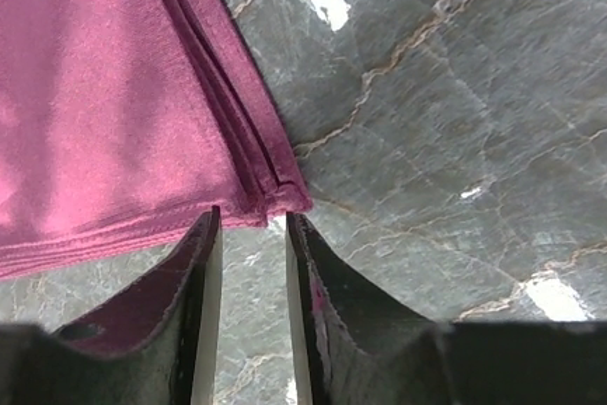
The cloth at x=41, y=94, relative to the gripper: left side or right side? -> left
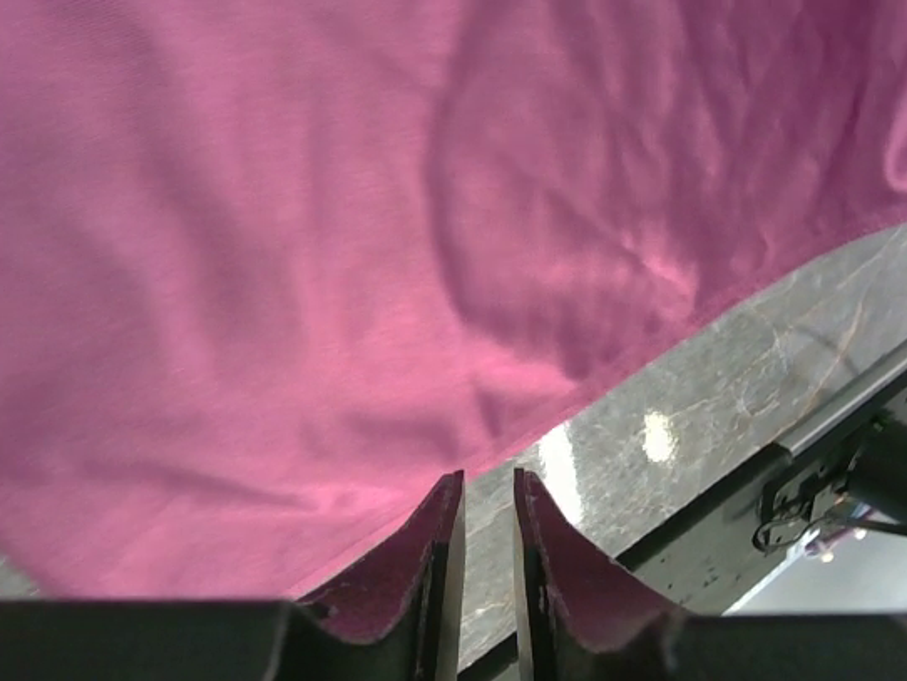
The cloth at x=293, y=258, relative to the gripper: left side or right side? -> left
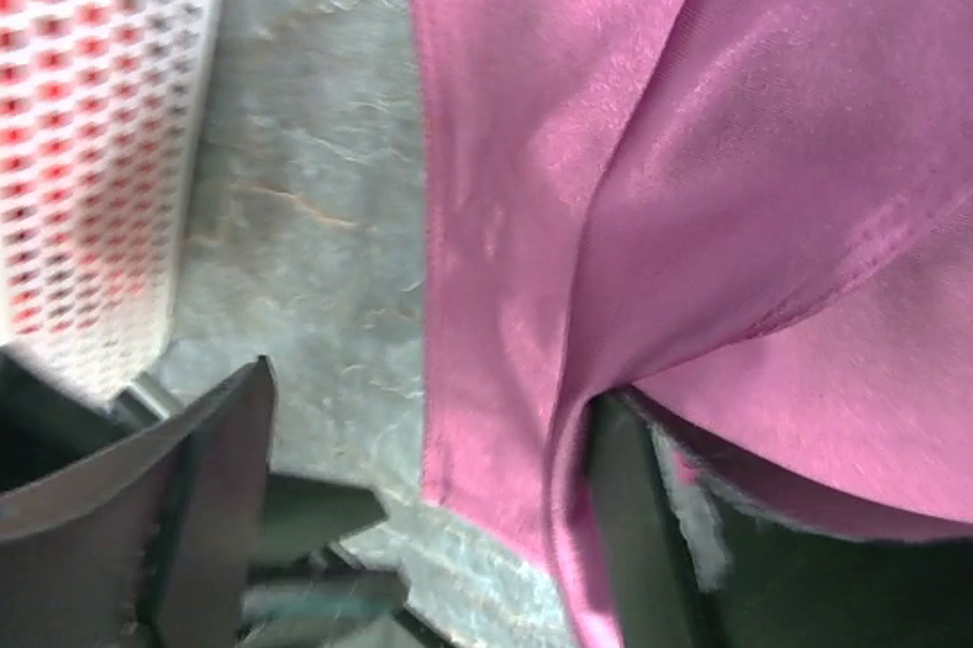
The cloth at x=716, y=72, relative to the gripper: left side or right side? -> right
